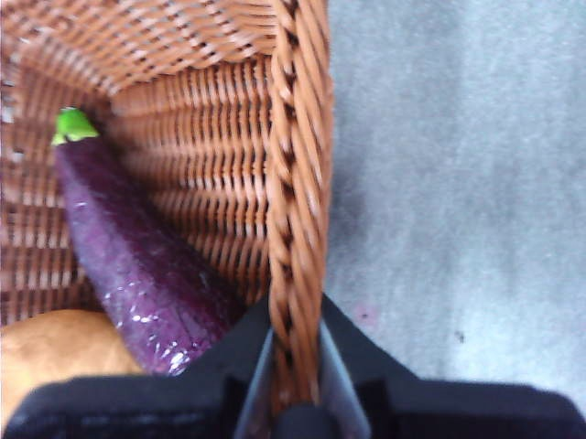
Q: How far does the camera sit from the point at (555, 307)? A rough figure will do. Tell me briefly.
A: Roughly 15 centimeters from the viewpoint.
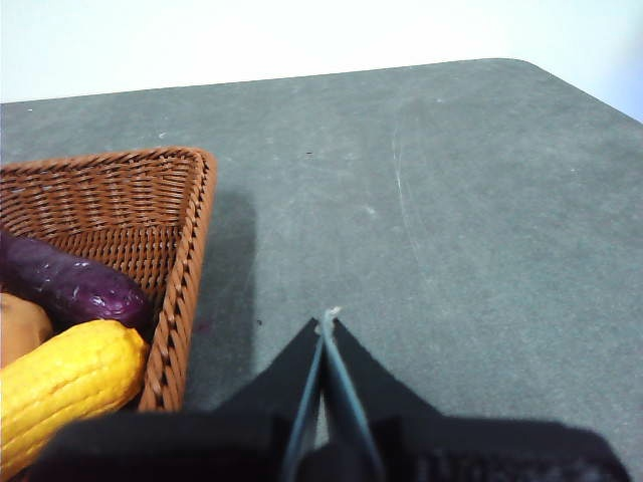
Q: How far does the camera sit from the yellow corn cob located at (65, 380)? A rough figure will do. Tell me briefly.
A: Roughly 20 centimeters from the viewpoint.
